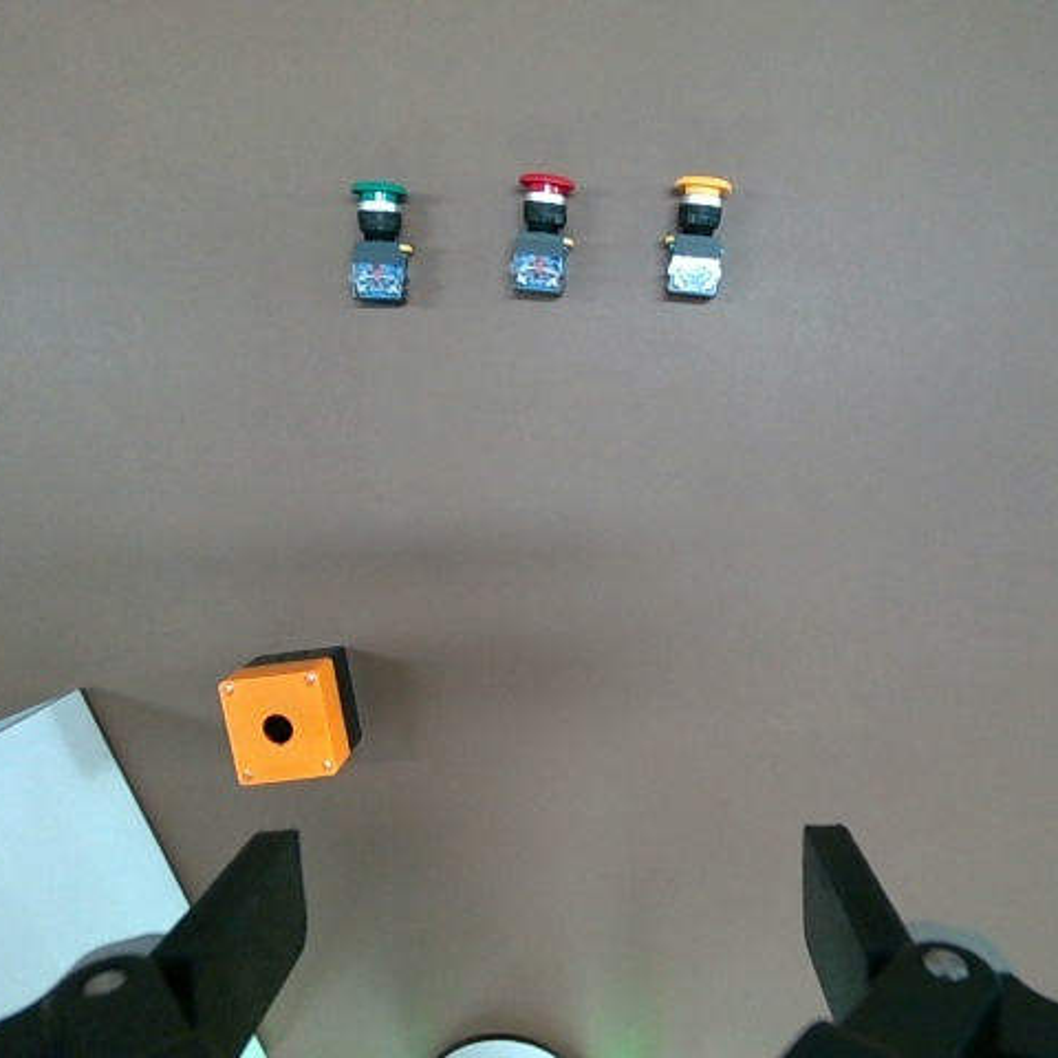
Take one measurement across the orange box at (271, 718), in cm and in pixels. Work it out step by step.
True size ≈ 9.1 cm
Endpoints: (225, 725), (356, 708)
Size in pixels = √((356 − 225)² + (725 − 708)²) = 132 px
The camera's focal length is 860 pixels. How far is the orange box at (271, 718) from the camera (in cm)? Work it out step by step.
Depth = focal length × true size / size in pixels = 860 × 9.1 / 132 = 59.3 cm
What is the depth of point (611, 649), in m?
0.650
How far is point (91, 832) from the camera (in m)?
0.607
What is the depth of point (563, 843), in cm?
67.6
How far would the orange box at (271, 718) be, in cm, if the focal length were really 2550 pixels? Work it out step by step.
Depth = focal length × true size / size in pixels = 2550 × 9.1 / 132 = 175.8 cm
